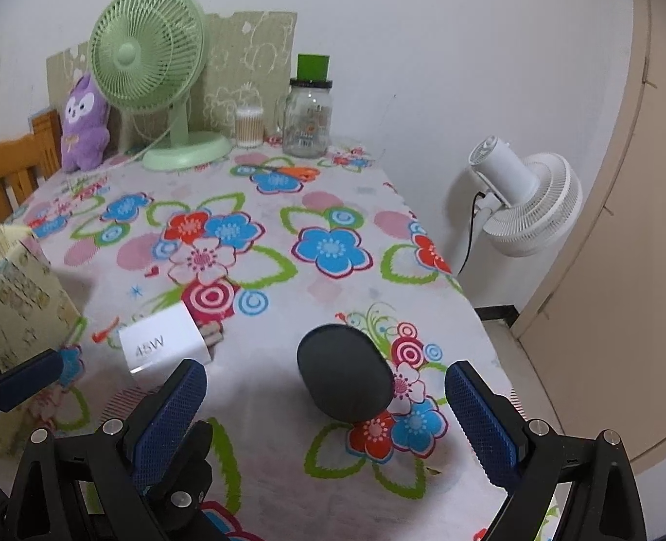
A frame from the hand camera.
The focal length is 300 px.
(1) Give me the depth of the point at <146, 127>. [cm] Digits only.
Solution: 51.1
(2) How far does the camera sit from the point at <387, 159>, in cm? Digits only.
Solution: 67.7
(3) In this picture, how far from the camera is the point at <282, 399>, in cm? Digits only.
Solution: 18.1
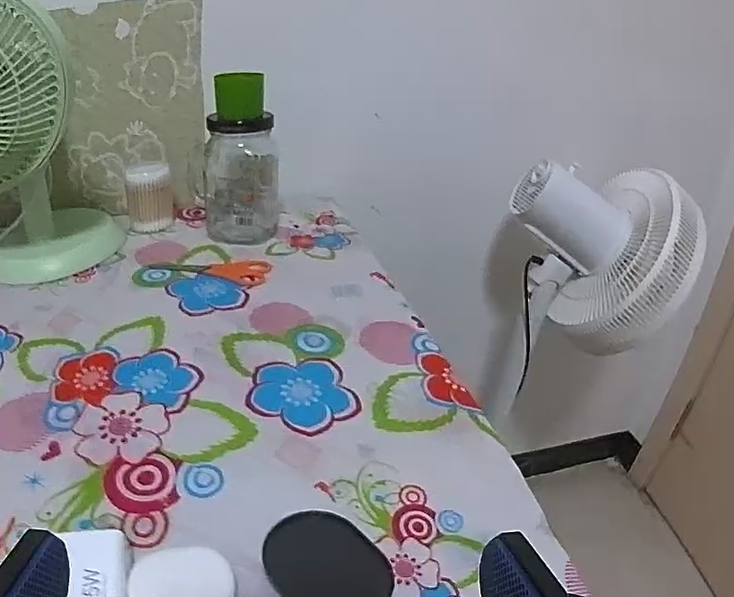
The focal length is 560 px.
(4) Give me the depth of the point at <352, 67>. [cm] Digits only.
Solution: 69.2
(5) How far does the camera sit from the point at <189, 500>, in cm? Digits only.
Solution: 29.8
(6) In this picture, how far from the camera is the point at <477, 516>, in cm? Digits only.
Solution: 31.3
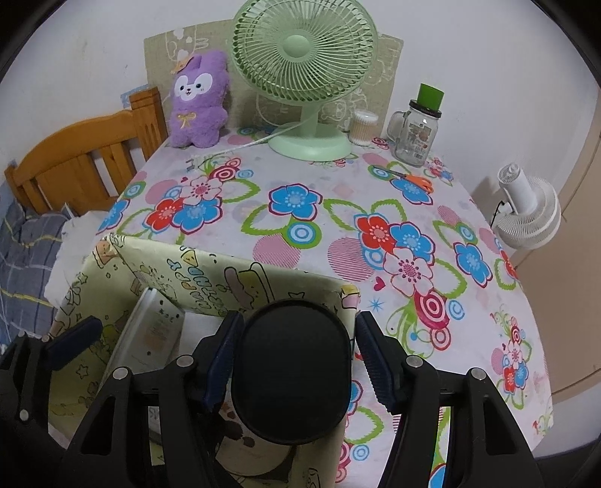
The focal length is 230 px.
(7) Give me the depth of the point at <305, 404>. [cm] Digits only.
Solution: 8.7
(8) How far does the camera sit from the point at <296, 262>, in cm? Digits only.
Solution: 25.8
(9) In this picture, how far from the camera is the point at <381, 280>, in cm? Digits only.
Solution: 25.2
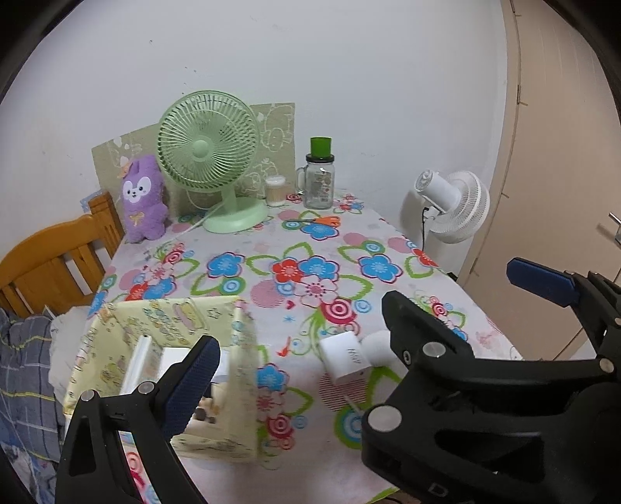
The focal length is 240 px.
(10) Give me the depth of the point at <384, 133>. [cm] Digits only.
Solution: 68.0
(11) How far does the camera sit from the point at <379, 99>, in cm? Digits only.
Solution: 59.6
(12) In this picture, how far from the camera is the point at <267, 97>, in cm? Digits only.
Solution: 50.8
